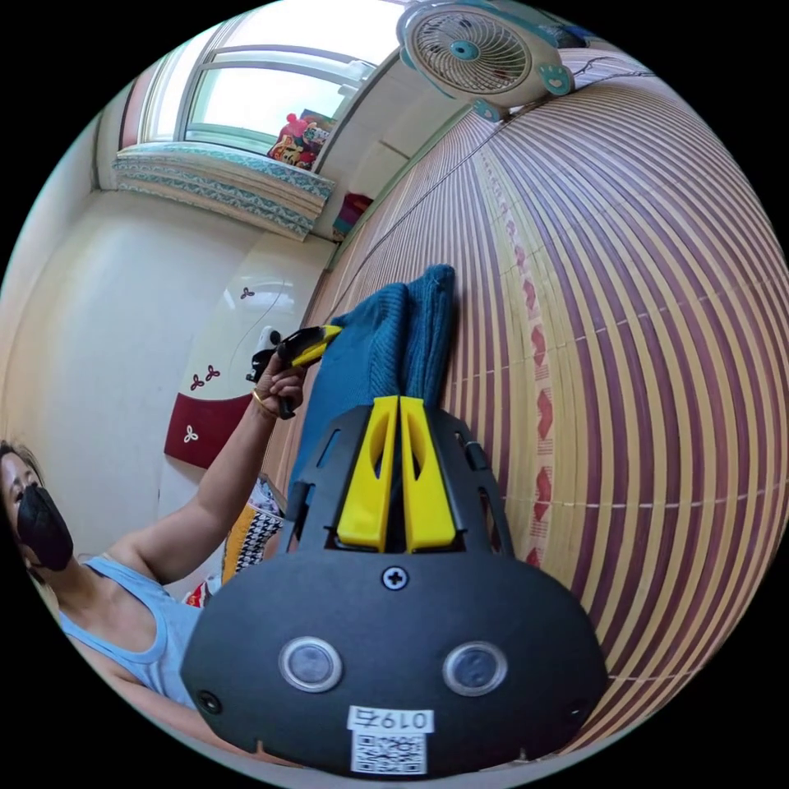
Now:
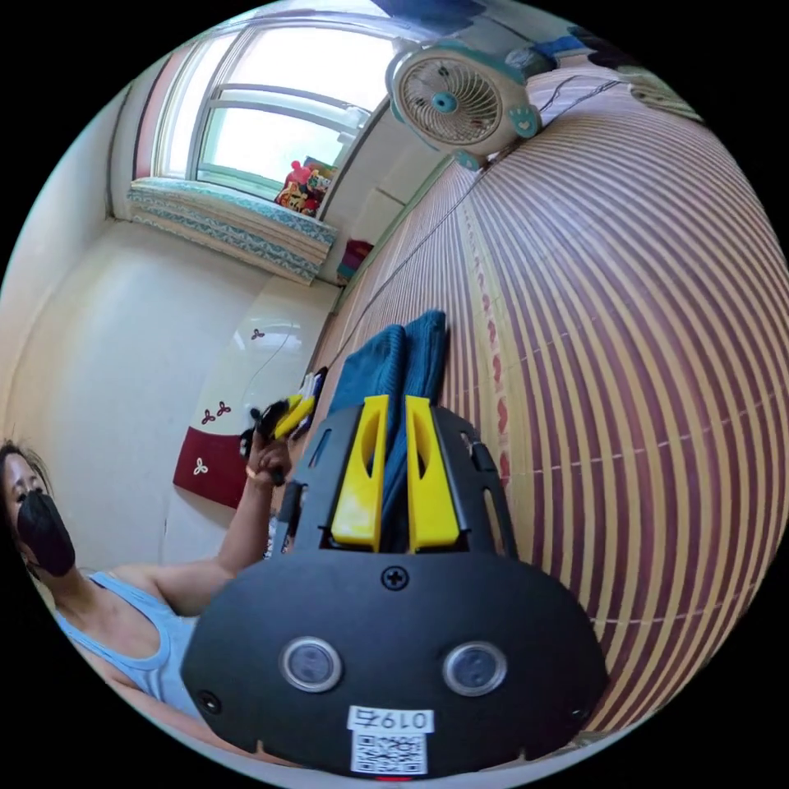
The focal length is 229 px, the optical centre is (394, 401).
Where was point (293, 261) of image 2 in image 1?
[286, 216]
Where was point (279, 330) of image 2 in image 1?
[269, 289]
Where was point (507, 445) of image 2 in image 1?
[550, 457]
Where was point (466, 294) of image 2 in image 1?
[489, 246]
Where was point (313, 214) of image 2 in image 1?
[308, 166]
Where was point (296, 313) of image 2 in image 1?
[288, 270]
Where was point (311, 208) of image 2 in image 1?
[306, 161]
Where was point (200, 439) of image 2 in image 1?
[190, 405]
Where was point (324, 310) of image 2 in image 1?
[318, 267]
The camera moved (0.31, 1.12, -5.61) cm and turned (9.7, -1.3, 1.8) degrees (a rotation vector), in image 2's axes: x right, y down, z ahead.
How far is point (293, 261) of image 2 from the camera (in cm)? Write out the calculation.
Same point in image 1: (286, 216)
Lens distortion: too large to triangulate
Depth by eye: about 164.7 cm
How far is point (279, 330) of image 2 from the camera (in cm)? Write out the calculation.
Same point in image 1: (269, 289)
Lens distortion: too large to triangulate
Depth by eye: about 158.7 cm
